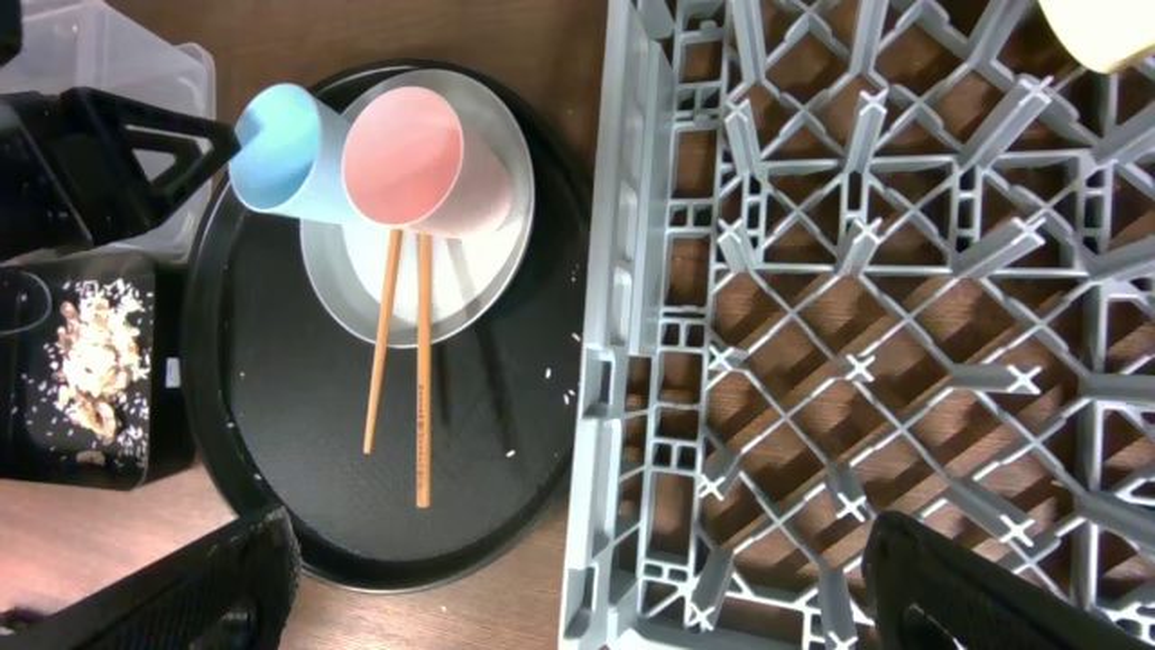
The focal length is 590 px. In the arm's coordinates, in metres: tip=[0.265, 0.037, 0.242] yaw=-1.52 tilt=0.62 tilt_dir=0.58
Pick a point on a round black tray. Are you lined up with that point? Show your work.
Round black tray: at (275, 376)
Going straight down, the gripper lands at: (726, 428)
Offset right in the picture ≈ -0.337 m
Offset up in the picture ≈ 0.028 m
Picture right, in the arm's axes = (cos(yaw), sin(yaw)) = (cos(-1.52), sin(-1.52)) = (0.051, -0.999)
Picture up, in the arm's axes = (-sin(yaw), cos(yaw)) = (0.999, 0.051)
Move = offset right × picture right + offset up × picture up = -0.337 × (0.051, -0.999) + 0.028 × (0.999, 0.051) = (0.011, 0.338) m
Goal = tip + move = (0.265, 0.037) + (0.011, 0.338) = (0.276, 0.375) m
Distance to move = √(0.011² + 0.338²) = 0.338 m
Lined up (within 0.02 m)? 0.338 ≥ 0.02, so no
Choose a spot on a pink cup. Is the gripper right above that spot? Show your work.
Pink cup: at (423, 172)
Going straight down, the gripper lands at: (726, 428)
Offset right in the picture ≈ -0.164 m
Offset up in the picture ≈ 0.148 m
Picture right, in the arm's axes = (cos(yaw), sin(yaw)) = (cos(-1.52), sin(-1.52)) = (0.051, -0.999)
Picture up, in the arm's axes = (-sin(yaw), cos(yaw)) = (0.999, 0.051)
Move = offset right × picture right + offset up × picture up = -0.164 × (0.051, -0.999) + 0.148 × (0.999, 0.051) = (0.139, 0.171) m
Goal = tip + move = (0.265, 0.037) + (0.139, 0.171) = (0.404, 0.208) m
Distance to move = √(0.139² + 0.171²) = 0.220 m
Lined up (within 0.02 m)? 0.220 ≥ 0.02, so no
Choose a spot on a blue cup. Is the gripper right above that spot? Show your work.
Blue cup: at (291, 129)
Going straight down, the gripper lands at: (726, 428)
Offset right in the picture ≈ -0.262 m
Offset up in the picture ≈ 0.187 m
Picture right, in the arm's axes = (cos(yaw), sin(yaw)) = (cos(-1.52), sin(-1.52)) = (0.051, -0.999)
Picture up, in the arm's axes = (-sin(yaw), cos(yaw)) = (0.999, 0.051)
Move = offset right × picture right + offset up × picture up = -0.262 × (0.051, -0.999) + 0.187 × (0.999, 0.051) = (0.173, 0.271) m
Goal = tip + move = (0.265, 0.037) + (0.173, 0.271) = (0.438, 0.308) m
Distance to move = √(0.173² + 0.271²) = 0.322 m
Lined up (within 0.02 m)? 0.322 ≥ 0.02, so no
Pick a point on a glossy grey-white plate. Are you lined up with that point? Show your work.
Glossy grey-white plate: at (343, 251)
Going straight down, the gripper lands at: (726, 428)
Offset right in the picture ≈ -0.269 m
Offset up in the picture ≈ 0.120 m
Picture right, in the arm's axes = (cos(yaw), sin(yaw)) = (cos(-1.52), sin(-1.52)) = (0.051, -0.999)
Picture up, in the arm's axes = (-sin(yaw), cos(yaw)) = (0.999, 0.051)
Move = offset right × picture right + offset up × picture up = -0.269 × (0.051, -0.999) + 0.120 × (0.999, 0.051) = (0.106, 0.275) m
Goal = tip + move = (0.265, 0.037) + (0.106, 0.275) = (0.371, 0.312) m
Distance to move = √(0.106² + 0.275²) = 0.295 m
Lined up (within 0.02 m)? 0.295 ≥ 0.02, so no
